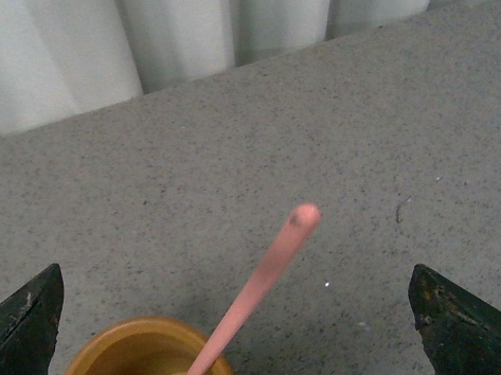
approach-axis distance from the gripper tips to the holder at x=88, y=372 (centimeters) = 4.8
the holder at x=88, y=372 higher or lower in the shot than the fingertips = lower
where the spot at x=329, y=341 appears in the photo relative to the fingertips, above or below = below
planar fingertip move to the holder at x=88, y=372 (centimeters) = 5.6 to the left; 10.5 down
